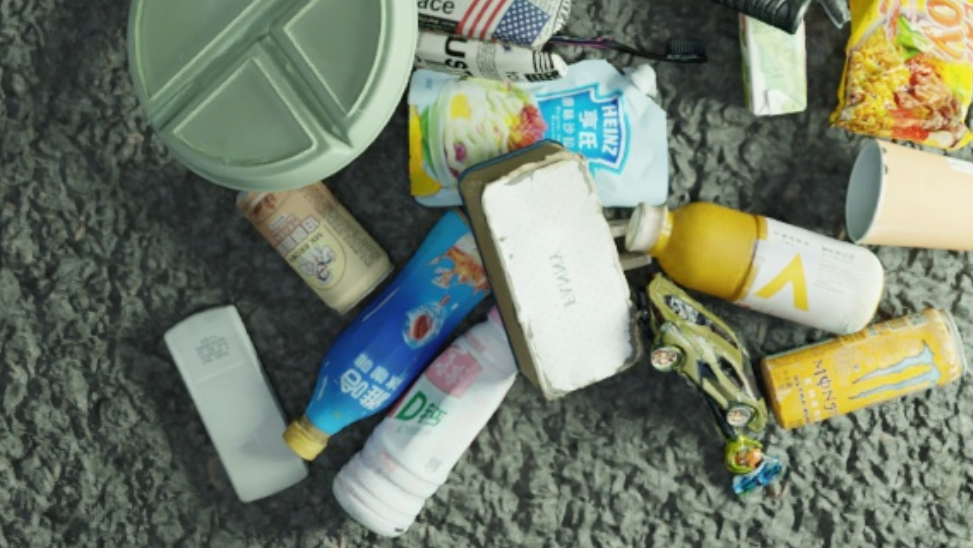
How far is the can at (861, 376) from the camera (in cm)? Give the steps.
Edges: (767, 396), (960, 339)
Actual size across the view ≈ 15.2 cm
Apparent size = sqrt((960 - 767)^2 + (396 - 339)^2) = 201 px
Focal length ≈ 1570 px
Distance = focal length * actual size / apparent size = 1570 * 15.2 / 201 = 118.7 cm
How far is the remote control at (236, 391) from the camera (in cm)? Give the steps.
Edges: (195, 314), (280, 492)
Actual size across the view ≈ 15.0 cm
Apparent size = sqrt((280 - 195)^2 + (492 - 314)^2) = 197 px
Distance = focal length * actual size / apparent size = 1570 * 15.0 / 197 = 119.5 cm
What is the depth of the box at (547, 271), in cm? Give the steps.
Edges: (509, 153), (587, 387)
Actual size across the view ≈ 17.5 cm
Apparent size = sqrt((587 - 509)^2 + (387 - 153)^2) = 247 px
Distance = focal length * actual size / apparent size = 1570 * 17.5 / 247 = 111.2 cm
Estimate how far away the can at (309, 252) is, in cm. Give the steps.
Edges: (243, 192), (351, 310)
Actual size across the view ≈ 11.8 cm
Apparent size = sqrt((351 - 243)^2 + (310 - 192)^2) = 160 px
Distance = focal length * actual size / apparent size = 1570 * 11.8 / 160 = 115.8 cm
